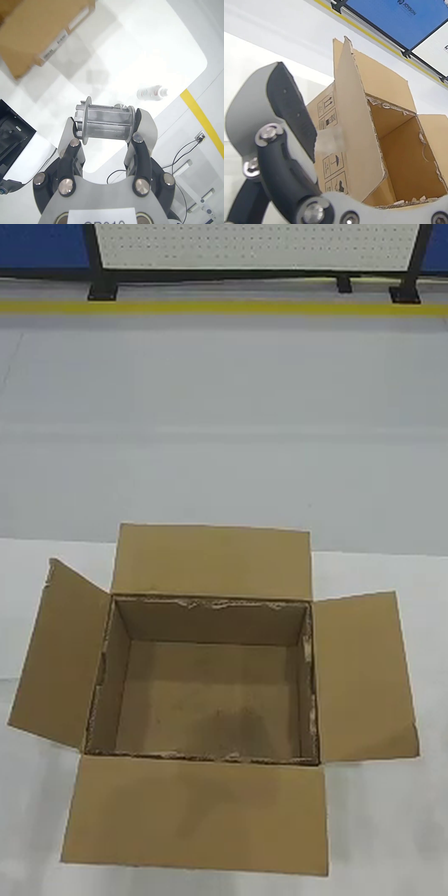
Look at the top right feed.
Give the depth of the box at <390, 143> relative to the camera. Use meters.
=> Its depth is about 0.678m.
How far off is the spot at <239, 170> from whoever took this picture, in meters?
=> That's 0.433m.
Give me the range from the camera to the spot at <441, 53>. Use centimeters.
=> Looks like 338.7cm.
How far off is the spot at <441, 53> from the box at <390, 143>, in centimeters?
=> Somewhere around 333.6cm.
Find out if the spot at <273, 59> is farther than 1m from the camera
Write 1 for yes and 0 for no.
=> 0
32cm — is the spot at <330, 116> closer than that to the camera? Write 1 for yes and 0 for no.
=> 0
